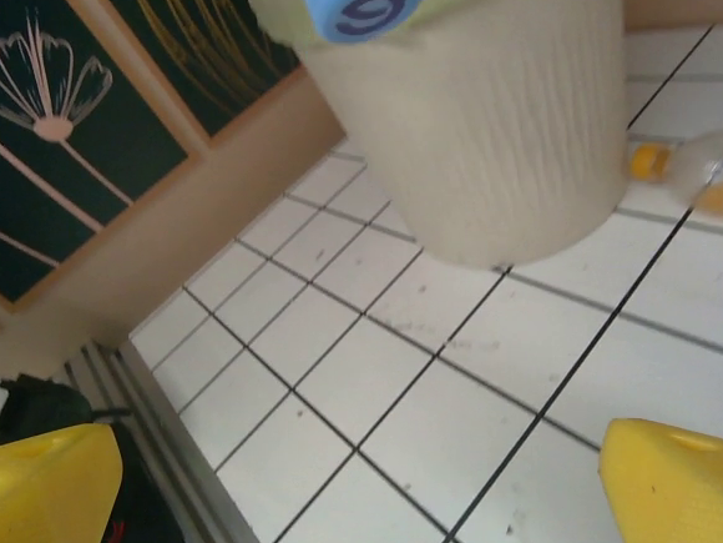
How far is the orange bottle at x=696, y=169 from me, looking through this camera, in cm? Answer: 35.6
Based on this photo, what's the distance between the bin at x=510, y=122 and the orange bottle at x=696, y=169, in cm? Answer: 14.2
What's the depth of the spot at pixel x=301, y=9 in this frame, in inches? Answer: 11.7
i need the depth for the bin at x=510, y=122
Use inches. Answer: 13.3
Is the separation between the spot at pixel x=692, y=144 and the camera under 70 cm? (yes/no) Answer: Yes.
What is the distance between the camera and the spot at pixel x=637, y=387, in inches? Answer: 12.9
